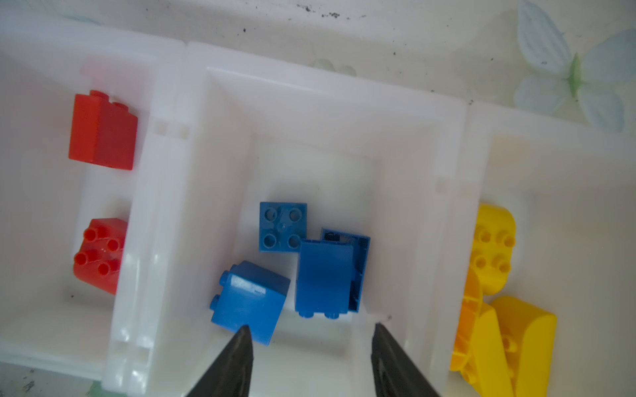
Would the legos at pixel (323, 275) remain out ahead of the end effector after it moves 2 cm forward? Answer yes or no.

Yes

Exercise: find the lateral displacement from the fingertips to the legos at pixel (323, 275). I need it in centimetres.

0.6 cm right

